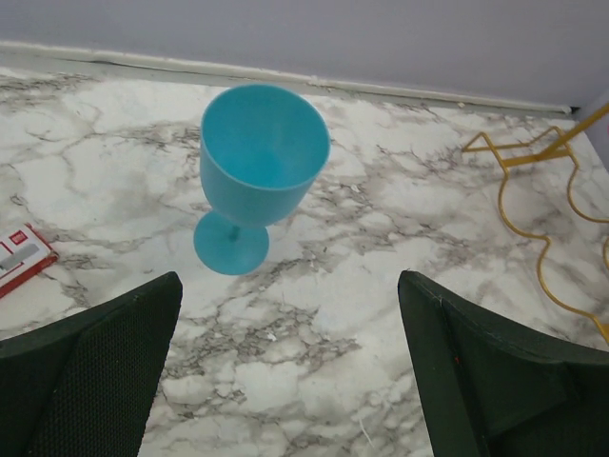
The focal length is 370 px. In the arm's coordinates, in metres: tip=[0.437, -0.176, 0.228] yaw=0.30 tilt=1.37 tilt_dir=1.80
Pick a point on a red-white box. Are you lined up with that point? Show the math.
Red-white box: pixel (26, 254)
Where the gripper would land, going straight down: (221, 361)
Offset right in the image ≈ -0.165 m
Offset up in the image ≈ 0.072 m
Image right, in the arm's axes = (cos(yaw), sin(yaw)) = (cos(0.30), sin(0.30)) = (0.955, 0.296)
Image up, in the arm's axes = (-sin(yaw), cos(yaw)) = (-0.296, 0.955)
Move = offset right × image right + offset up × image up = -0.165 × (0.955, 0.296) + 0.072 × (-0.296, 0.955) = (-0.179, 0.020) m
New position = tip + move = (0.437, -0.176) + (-0.179, 0.020) = (0.258, -0.156) m
Length of the move = √((-0.179)² + 0.020²) = 0.180 m
Lined up (within 0.02 m)? 0.180 ≥ 0.02, so no
